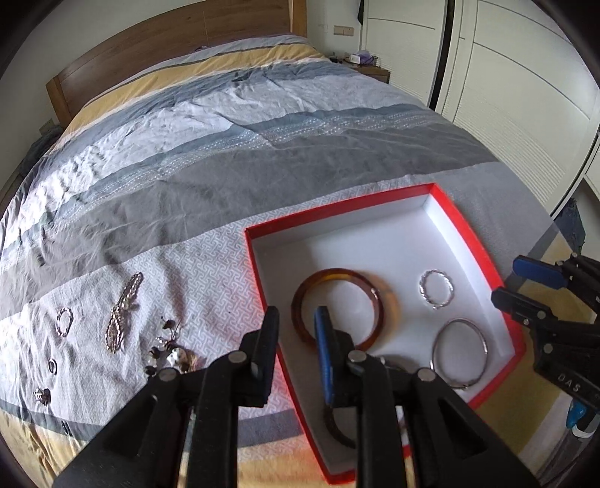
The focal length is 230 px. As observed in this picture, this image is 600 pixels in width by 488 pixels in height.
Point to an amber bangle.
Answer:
[337,271]

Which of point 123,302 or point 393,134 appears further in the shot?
point 393,134

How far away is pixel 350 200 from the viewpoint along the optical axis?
0.649 feet

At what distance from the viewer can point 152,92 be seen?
2.254 feet

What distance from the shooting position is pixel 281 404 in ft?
0.48

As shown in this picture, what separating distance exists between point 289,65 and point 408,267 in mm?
1021

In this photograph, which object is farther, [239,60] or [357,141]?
[239,60]

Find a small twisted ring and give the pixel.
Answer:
[63,322]

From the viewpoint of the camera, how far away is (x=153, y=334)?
6.79 inches

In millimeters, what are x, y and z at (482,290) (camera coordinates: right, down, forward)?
(188, 38, 175)

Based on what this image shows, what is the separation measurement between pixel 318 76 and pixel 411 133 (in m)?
0.47

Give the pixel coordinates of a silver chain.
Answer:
(118, 308)

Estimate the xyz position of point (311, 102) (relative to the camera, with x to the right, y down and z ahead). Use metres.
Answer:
(0.034, -0.344, 0.446)

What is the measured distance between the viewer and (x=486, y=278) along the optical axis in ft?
0.55

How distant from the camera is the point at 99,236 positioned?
231mm

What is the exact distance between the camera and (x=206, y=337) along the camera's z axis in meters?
0.17

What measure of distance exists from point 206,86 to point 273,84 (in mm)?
272

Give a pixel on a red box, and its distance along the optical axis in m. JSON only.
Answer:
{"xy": [465, 233], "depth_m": 0.186}

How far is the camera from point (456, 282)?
7.57 inches

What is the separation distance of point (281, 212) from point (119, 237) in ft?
0.71

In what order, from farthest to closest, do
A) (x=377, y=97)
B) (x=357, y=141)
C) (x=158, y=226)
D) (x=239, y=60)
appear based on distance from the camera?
(x=239, y=60) > (x=377, y=97) > (x=357, y=141) > (x=158, y=226)
